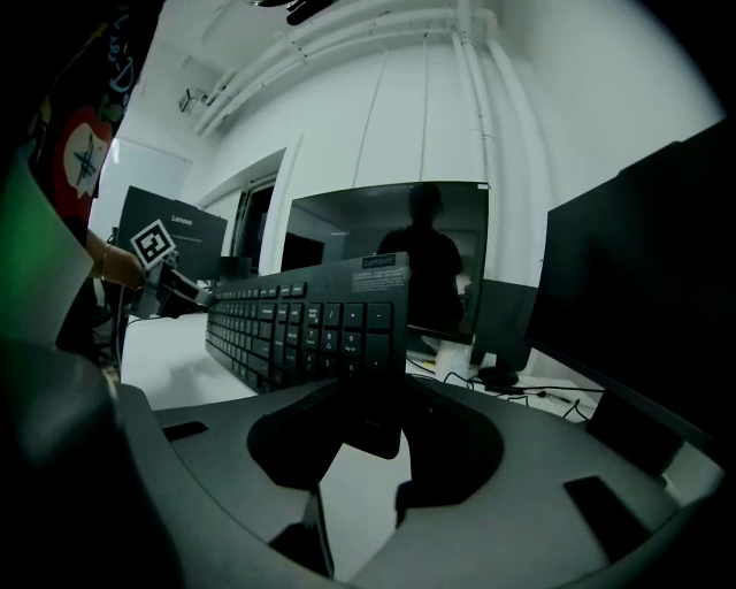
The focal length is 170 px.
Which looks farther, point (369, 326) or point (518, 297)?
point (518, 297)

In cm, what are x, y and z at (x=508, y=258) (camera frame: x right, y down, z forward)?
(42.4, -10.9, 47.0)

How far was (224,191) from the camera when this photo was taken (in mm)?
1400

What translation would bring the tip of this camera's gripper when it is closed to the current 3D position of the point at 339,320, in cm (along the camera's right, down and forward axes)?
(-1.7, -3.5, 0.6)

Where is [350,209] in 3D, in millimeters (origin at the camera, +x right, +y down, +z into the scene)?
(-70, -229, 452)

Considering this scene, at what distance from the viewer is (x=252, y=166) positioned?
3.424ft

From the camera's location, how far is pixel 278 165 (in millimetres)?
1041

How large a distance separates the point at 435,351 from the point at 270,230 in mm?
1015

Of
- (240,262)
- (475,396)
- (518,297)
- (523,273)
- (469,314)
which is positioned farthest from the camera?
(240,262)

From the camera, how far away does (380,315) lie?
104 mm

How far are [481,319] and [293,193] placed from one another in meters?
1.061

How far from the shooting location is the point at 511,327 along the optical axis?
0.385 meters

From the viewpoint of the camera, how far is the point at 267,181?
1.188 meters

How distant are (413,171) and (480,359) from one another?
0.717 meters

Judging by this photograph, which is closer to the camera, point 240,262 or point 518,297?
point 518,297

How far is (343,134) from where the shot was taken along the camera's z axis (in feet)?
2.423

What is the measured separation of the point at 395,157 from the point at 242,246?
1490 millimetres

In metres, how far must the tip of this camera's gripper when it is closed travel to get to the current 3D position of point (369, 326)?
0.033

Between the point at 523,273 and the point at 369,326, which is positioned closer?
the point at 369,326

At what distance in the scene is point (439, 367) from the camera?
0.376 metres

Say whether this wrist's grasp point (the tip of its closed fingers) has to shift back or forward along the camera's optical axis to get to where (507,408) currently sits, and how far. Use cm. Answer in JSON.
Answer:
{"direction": "back", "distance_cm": 5.6}

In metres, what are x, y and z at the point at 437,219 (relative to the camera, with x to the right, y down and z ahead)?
(0.138, -0.164, 0.360)

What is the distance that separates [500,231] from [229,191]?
7.802 ft

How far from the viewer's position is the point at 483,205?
0.317 m

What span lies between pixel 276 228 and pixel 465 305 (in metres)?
1.004

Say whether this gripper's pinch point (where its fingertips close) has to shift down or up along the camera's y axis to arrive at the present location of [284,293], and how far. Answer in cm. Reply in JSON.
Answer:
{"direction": "up", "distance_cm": 5.2}

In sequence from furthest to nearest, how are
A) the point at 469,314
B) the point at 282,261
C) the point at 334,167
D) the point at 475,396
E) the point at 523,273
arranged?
the point at 334,167, the point at 282,261, the point at 523,273, the point at 469,314, the point at 475,396
